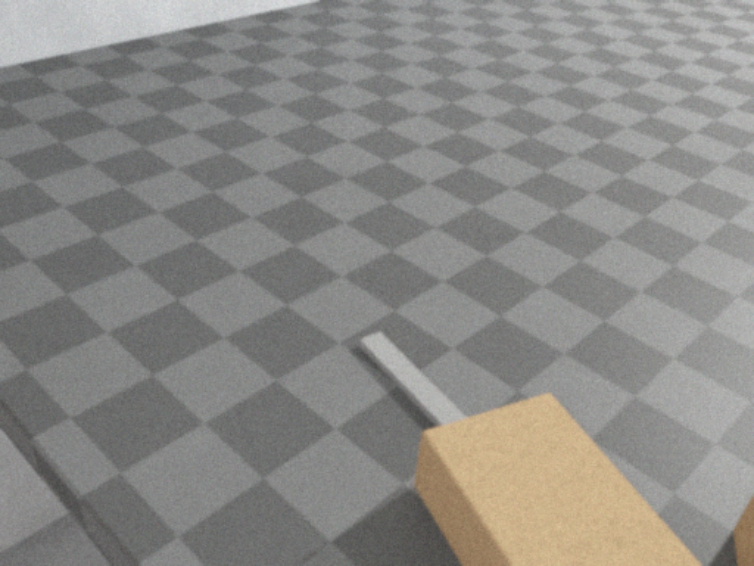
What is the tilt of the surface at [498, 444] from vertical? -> approximately 90 degrees
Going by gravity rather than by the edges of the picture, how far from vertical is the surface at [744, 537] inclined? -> approximately 0 degrees
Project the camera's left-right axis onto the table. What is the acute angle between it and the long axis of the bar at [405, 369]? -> approximately 56 degrees
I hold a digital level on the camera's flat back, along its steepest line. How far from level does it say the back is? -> approximately 54 degrees
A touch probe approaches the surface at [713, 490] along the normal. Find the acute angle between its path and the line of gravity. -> approximately 0 degrees
